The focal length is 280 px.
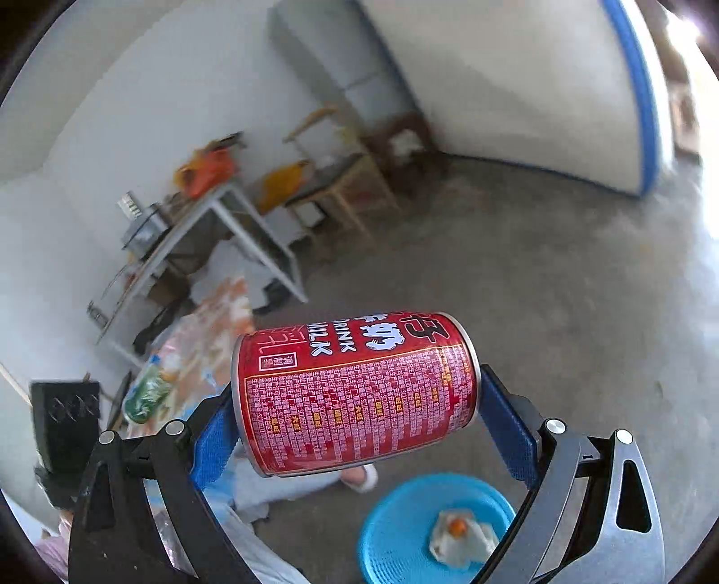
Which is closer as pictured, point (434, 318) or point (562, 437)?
point (562, 437)

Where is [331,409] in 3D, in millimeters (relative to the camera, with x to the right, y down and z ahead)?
(-11, 37, 86)

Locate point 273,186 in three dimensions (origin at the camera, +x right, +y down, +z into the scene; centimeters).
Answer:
(-75.1, -90.3, 207.6)

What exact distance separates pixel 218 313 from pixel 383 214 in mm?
1236

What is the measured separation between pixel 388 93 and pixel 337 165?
3.003 feet

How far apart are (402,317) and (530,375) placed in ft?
1.880

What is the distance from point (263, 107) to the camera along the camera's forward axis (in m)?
1.856

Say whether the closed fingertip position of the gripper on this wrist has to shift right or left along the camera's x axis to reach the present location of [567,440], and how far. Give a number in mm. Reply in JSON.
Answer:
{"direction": "right", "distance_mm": 61}

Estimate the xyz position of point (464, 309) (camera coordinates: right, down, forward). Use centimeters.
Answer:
(29.3, 4.0, 77.5)

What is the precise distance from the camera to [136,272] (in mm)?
1019

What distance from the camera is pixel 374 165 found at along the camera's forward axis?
1.468 meters

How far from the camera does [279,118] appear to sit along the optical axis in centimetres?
194.5

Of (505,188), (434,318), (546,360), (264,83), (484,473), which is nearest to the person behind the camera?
(434,318)

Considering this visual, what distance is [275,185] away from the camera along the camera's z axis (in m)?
2.076

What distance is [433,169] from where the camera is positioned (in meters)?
1.620

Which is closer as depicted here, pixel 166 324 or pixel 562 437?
pixel 562 437

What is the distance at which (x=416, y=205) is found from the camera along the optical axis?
4.576 ft

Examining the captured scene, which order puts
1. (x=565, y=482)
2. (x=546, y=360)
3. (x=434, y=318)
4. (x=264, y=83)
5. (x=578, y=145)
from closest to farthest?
(x=565, y=482)
(x=434, y=318)
(x=546, y=360)
(x=578, y=145)
(x=264, y=83)

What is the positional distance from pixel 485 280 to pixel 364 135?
1027 millimetres

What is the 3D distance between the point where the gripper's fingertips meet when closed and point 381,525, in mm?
372

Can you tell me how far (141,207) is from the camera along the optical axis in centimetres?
96.0

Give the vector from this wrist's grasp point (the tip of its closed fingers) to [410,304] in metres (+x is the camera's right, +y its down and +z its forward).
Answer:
(0.156, -0.005, 0.798)

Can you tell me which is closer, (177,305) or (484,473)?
(484,473)

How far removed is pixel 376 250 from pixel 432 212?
1.072 feet

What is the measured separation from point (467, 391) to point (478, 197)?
1220mm

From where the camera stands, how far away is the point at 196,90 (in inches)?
61.77

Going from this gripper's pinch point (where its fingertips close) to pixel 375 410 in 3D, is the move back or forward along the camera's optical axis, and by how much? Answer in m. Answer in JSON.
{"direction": "back", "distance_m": 0.041}
